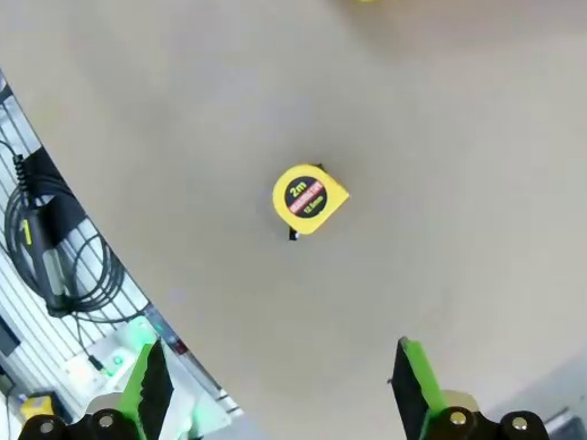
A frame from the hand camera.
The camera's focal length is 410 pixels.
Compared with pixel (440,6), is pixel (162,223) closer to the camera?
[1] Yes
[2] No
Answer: [2] No
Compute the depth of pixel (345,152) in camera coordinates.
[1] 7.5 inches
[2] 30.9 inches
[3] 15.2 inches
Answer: [3] 15.2 inches
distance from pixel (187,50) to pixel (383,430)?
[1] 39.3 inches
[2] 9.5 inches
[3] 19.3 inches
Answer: [3] 19.3 inches
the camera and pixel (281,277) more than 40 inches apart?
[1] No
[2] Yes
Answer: [1] No
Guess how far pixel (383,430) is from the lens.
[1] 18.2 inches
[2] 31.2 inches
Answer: [1] 18.2 inches
